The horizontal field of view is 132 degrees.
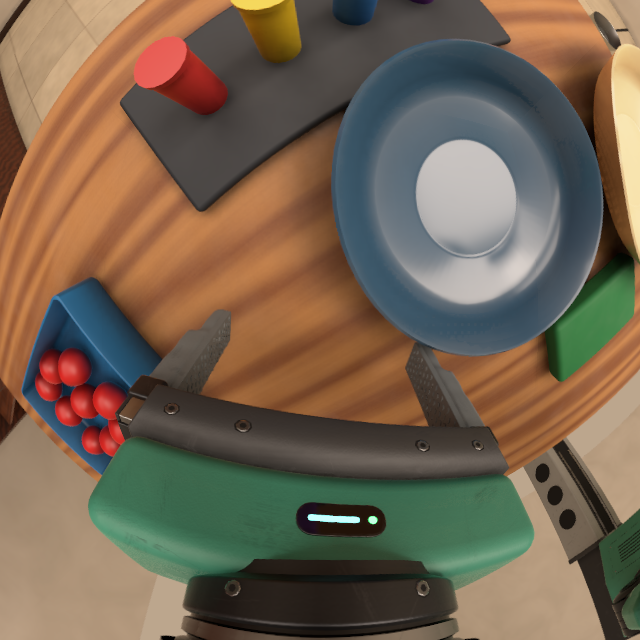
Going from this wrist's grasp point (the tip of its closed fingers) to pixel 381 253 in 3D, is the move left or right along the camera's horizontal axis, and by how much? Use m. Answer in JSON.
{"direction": "right", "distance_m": 0.035}

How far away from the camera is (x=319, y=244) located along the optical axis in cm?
17.8

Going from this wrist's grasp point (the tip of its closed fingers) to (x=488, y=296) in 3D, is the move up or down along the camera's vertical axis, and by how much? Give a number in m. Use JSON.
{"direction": "up", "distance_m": 0.030}

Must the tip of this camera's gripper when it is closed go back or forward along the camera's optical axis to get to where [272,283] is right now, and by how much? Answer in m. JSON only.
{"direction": "forward", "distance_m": 0.025}

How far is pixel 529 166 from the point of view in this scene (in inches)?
5.31

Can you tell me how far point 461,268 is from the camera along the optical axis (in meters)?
0.172

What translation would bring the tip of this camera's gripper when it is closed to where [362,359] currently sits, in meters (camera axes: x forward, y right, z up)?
(0.051, 0.032, -0.018)

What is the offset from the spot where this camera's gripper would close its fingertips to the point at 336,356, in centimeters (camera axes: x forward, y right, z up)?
(5.0, 1.1, -1.6)

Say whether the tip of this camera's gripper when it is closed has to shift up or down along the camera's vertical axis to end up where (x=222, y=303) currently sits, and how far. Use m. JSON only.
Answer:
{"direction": "up", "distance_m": 0.025}

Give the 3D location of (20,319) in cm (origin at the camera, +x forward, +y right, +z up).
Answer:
(20.5, -38.1, 0.1)

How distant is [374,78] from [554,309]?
0.593 feet

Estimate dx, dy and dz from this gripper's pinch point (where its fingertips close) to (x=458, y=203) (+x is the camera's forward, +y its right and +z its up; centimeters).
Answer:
(-0.8, 9.0, 8.9)

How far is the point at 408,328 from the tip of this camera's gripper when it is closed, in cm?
5.1

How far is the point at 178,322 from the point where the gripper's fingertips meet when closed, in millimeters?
122

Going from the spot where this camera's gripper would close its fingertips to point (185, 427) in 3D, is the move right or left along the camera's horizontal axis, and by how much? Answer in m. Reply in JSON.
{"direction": "left", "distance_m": 0.036}

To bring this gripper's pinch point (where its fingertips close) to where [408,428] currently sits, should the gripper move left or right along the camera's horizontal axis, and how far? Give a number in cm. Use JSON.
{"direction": "right", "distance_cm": 2.5}

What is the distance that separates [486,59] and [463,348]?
177 millimetres

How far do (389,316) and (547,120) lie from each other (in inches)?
6.93

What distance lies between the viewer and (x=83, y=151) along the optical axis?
0.138 m

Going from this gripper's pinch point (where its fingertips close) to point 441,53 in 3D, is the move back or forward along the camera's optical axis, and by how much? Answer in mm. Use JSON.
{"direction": "back", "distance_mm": 78}
